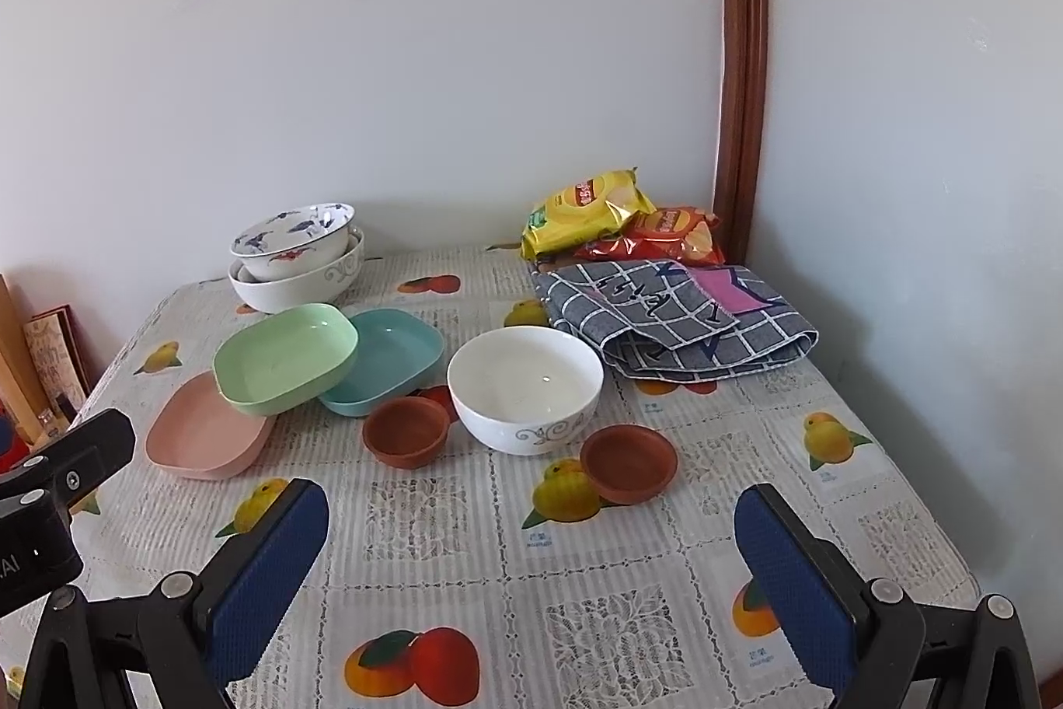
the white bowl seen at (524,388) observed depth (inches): 16.5
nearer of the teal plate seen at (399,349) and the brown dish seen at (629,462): brown dish
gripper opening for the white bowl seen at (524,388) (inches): 4.7
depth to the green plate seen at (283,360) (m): 0.438
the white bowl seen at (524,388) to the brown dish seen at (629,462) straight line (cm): 11.5
